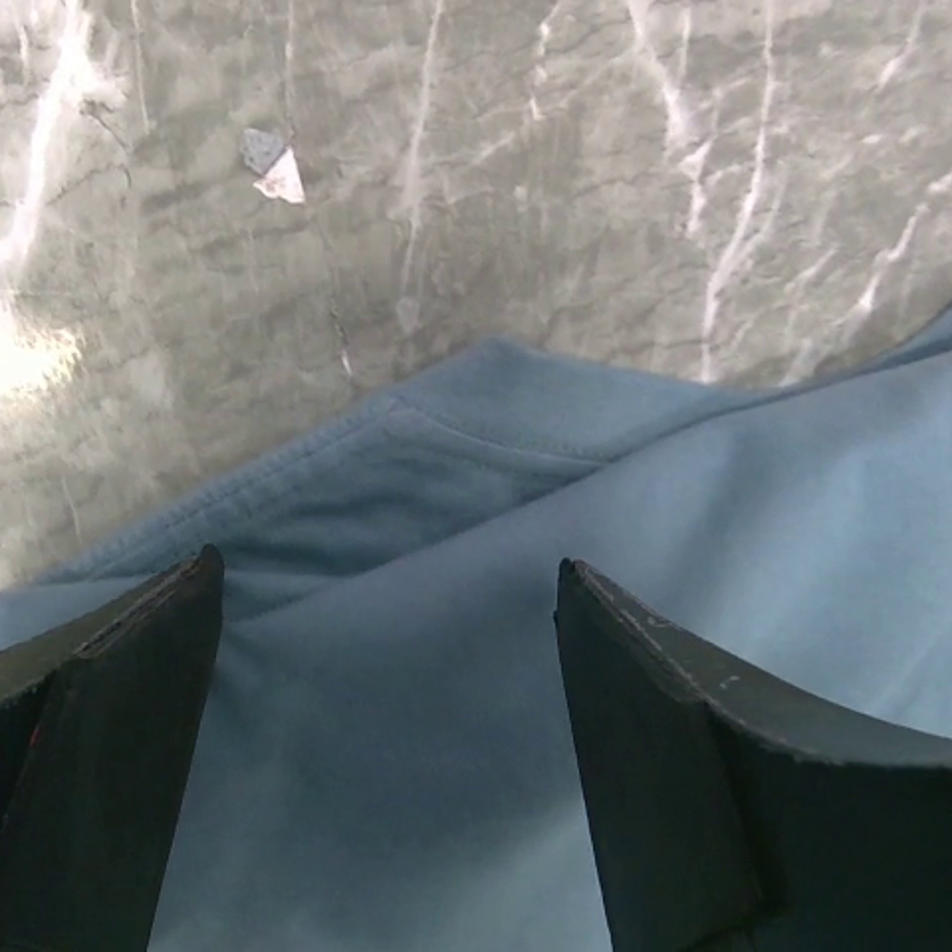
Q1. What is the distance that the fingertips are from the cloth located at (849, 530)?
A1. It's 0.122 metres.

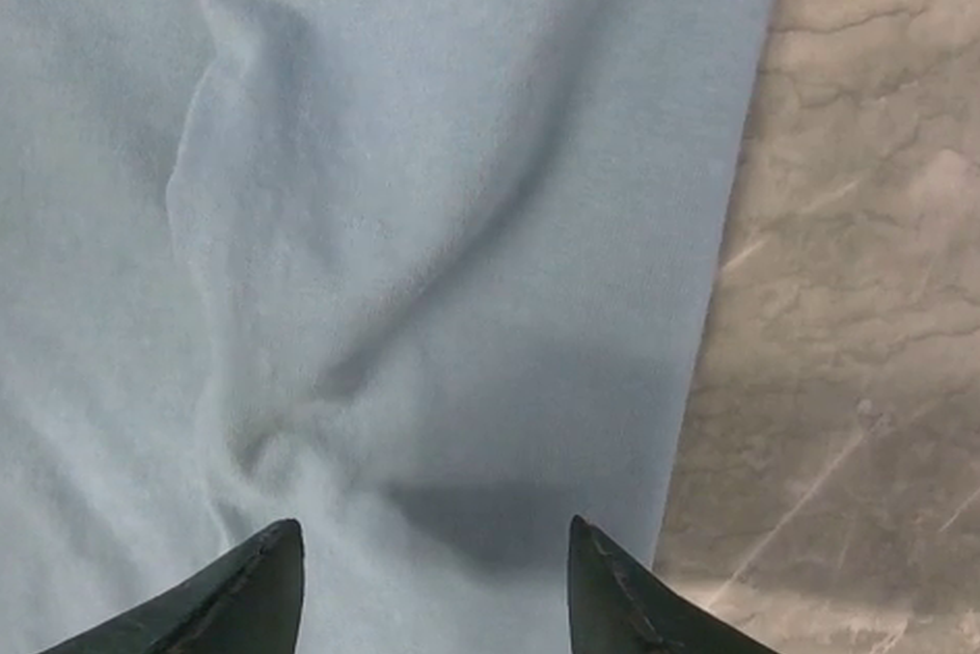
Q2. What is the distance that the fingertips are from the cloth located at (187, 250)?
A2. It's 0.074 metres.

